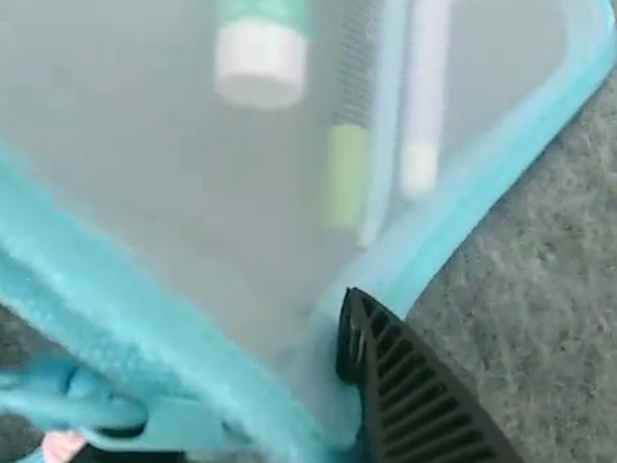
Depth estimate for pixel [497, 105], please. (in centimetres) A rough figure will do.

19 centimetres, roughly.

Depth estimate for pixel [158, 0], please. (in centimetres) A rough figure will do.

16 centimetres, roughly.

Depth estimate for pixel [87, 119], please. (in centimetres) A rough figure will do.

15 centimetres, roughly.

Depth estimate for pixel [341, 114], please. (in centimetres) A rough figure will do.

18 centimetres, roughly.

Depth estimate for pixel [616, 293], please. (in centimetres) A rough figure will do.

20 centimetres, roughly.

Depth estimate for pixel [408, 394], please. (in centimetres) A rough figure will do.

10 centimetres, roughly.

